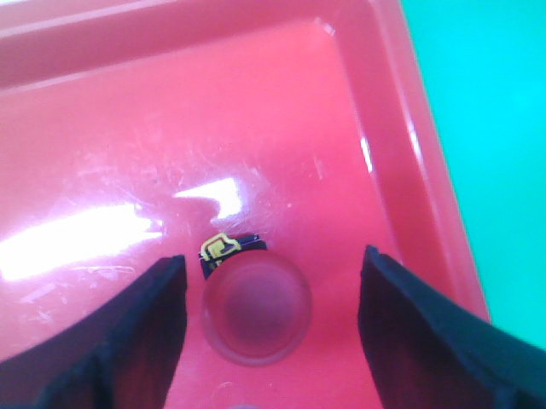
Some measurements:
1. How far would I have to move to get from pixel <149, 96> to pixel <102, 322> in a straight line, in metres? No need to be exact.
Around 0.15 metres
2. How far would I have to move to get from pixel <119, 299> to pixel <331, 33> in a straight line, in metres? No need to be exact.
Around 0.19 metres
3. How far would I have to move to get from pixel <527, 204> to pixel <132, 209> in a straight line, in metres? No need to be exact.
Around 0.22 metres
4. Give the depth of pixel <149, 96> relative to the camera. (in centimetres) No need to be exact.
Around 21 centimetres
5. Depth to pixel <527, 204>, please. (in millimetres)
Around 250 millimetres
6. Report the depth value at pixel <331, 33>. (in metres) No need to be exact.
Around 0.23 metres
